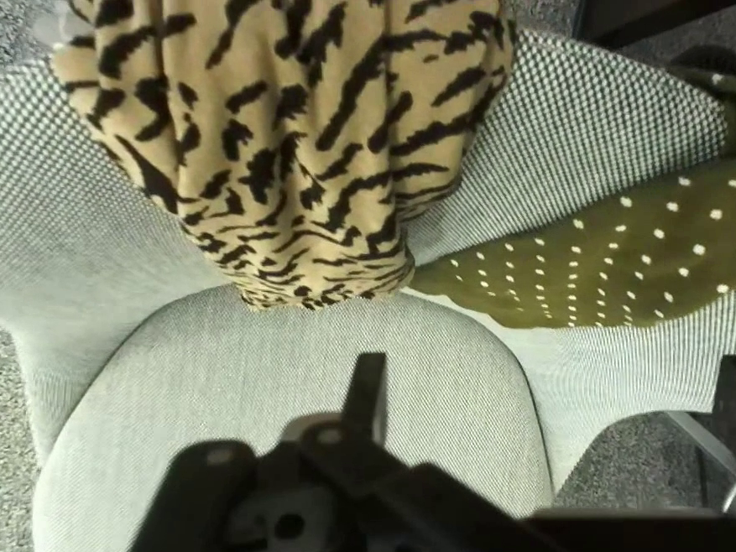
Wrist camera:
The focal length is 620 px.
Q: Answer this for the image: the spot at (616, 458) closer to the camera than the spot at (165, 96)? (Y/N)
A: N
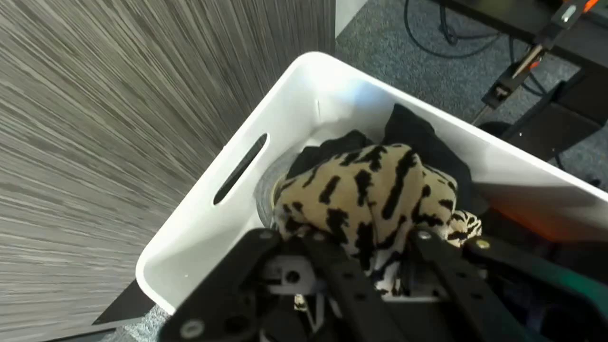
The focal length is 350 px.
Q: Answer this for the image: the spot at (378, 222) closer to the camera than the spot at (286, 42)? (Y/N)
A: Y
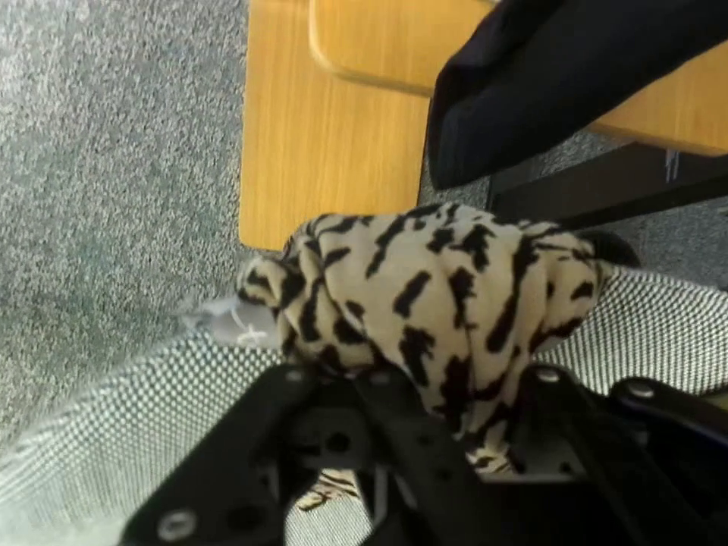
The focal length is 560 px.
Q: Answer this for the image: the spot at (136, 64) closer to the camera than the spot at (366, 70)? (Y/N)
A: N
